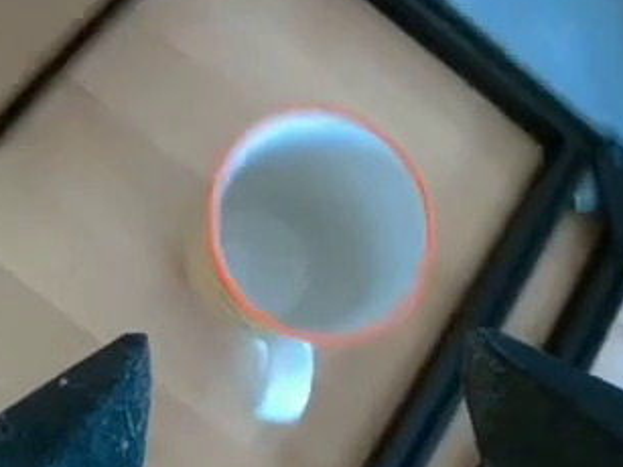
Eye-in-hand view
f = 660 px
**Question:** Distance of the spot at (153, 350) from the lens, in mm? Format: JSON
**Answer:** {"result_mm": 307}

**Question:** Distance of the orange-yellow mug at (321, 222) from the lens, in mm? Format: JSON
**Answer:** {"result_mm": 299}

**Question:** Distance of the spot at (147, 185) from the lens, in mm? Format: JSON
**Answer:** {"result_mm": 323}

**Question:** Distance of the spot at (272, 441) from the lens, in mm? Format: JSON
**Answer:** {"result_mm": 318}

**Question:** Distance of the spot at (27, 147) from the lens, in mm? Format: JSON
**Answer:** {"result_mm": 306}

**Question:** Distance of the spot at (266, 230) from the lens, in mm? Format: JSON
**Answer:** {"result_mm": 336}

